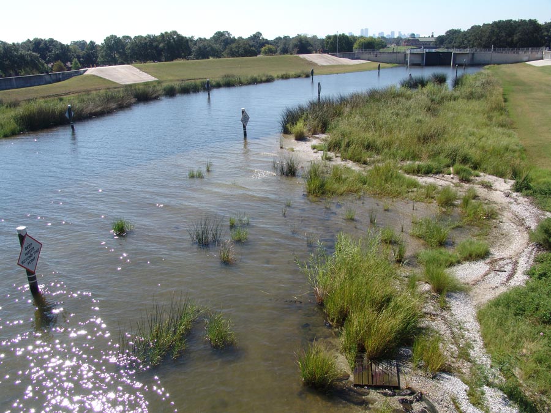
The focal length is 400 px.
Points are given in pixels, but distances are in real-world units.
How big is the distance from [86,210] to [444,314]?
10103 mm

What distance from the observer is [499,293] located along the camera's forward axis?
7047mm

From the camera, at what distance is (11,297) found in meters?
7.62

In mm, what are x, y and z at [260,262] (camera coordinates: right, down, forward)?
(-328, 1218, 8789)

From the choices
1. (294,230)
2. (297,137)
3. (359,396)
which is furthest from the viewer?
(297,137)

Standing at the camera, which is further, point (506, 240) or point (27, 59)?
point (27, 59)

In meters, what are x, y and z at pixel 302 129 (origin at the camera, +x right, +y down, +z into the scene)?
(1.37, -3.96, 20.64)

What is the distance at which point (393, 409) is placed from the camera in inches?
194

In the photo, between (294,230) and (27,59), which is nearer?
(294,230)

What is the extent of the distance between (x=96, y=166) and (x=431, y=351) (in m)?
15.6

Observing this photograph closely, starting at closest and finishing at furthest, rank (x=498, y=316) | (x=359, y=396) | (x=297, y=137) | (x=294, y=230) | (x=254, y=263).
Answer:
1. (x=359, y=396)
2. (x=498, y=316)
3. (x=254, y=263)
4. (x=294, y=230)
5. (x=297, y=137)

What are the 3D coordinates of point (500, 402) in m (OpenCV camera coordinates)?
(2.71, 2.37, 4.84)

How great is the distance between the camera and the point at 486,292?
7.20 metres

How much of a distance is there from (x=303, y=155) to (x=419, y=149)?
4.86 meters

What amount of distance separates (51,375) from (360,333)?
4.49 meters

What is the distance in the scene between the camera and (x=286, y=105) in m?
34.0

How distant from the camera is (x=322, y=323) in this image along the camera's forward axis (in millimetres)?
6727

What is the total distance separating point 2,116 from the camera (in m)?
25.3

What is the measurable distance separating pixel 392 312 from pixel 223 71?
69552mm

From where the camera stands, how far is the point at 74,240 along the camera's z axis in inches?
390

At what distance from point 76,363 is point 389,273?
542 centimetres

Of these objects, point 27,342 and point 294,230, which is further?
point 294,230

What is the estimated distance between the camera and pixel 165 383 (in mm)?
5492
